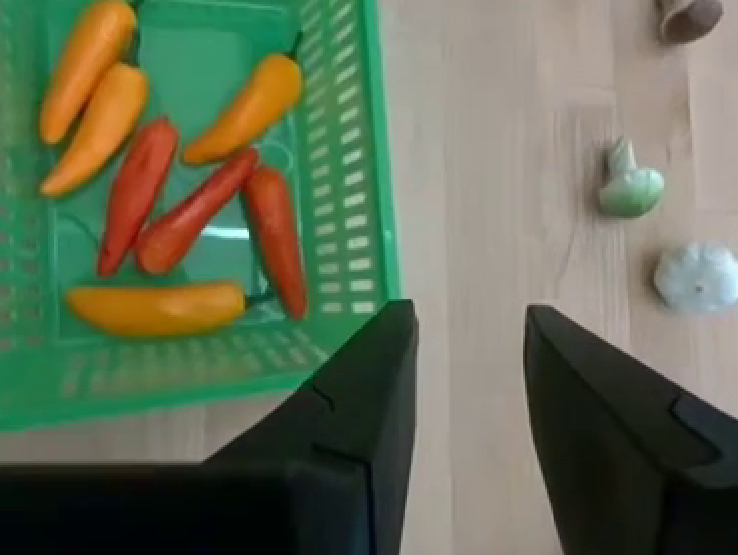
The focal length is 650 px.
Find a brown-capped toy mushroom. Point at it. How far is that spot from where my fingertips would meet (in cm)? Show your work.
Where the fingertips would meet: pixel (476, 326), depth: about 10.9 cm
Brown-capped toy mushroom: pixel (691, 12), depth: about 31.0 cm
Ahead = object depth - fingertip depth = 31.0 - 10.9 = 20.1 cm
Right of the fingertips: about 12.3 cm
Down from the fingertips: about -11.6 cm
Straight-line distance = sqrt(ahead^2 + right^2 + down^2) = sqrt(20.1^2 + 12.3^2 + (-11.6)^2) = 26.3 cm
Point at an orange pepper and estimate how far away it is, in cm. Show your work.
Pixel: (270, 94)
Edge pixels: (198, 163), (296, 64)
Apparent size = sqrt((296 - 198)^2 + (163 - 64)^2) = 139 px
True size: about 5.0 cm
Depth = focal length * true size / apparent size = 650 * 5.0 / 139 = 23.4 cm
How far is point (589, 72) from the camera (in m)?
0.308
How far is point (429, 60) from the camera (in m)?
0.275
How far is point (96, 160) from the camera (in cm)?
20.3
